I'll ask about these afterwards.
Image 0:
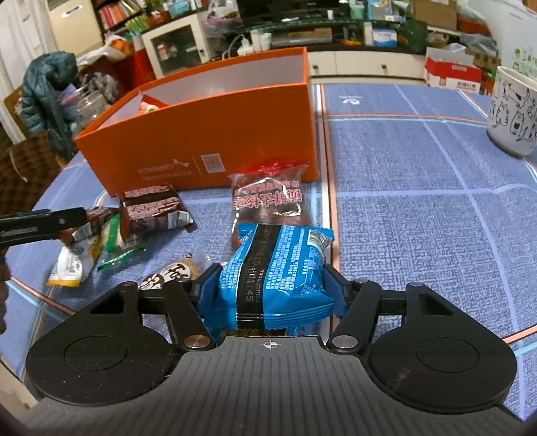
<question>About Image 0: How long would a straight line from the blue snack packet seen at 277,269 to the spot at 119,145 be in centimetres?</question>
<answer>22.9 cm</answer>
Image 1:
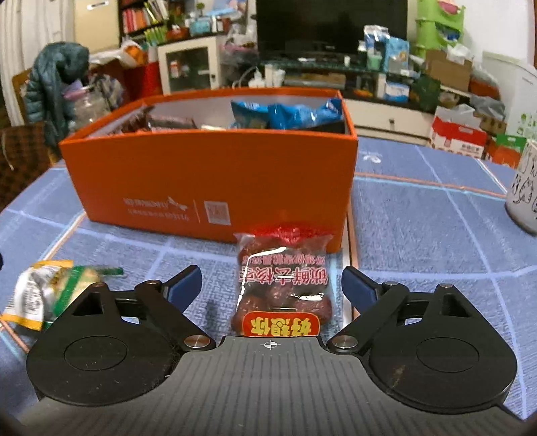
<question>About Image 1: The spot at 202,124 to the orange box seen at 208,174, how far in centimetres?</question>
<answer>18.5 cm</answer>
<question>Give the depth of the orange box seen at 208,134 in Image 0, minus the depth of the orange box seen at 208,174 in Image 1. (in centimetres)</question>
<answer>4.1 cm</answer>
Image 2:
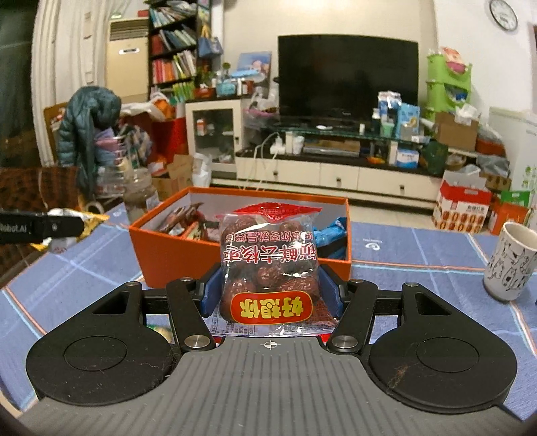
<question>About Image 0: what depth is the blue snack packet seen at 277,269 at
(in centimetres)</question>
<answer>12.0 cm</answer>
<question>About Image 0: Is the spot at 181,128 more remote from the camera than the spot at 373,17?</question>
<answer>No</answer>
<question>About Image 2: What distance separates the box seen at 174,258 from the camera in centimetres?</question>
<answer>29.3 cm</answer>
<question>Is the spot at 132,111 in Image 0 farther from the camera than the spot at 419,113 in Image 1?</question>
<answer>No</answer>
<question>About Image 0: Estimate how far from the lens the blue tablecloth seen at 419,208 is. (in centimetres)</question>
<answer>20.2 cm</answer>
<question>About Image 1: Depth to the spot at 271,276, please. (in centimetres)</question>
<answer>15.8 cm</answer>
